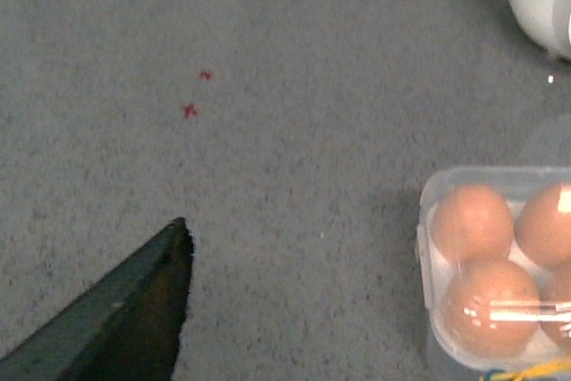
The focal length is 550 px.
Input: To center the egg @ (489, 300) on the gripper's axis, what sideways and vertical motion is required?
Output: right by 55 mm, down by 113 mm
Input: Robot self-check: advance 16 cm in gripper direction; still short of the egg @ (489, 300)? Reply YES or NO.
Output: NO
